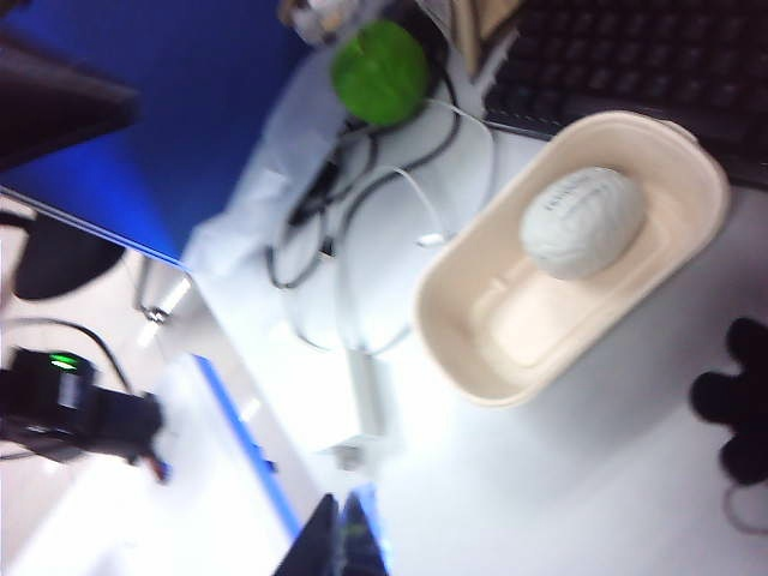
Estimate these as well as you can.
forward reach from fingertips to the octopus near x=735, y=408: 10.9 cm.
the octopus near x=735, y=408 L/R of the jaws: Right.
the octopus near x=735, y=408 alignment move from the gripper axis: 15.0 cm right, then 8.1 cm down.
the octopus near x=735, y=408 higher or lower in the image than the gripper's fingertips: Higher.
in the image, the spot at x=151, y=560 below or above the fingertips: Below.
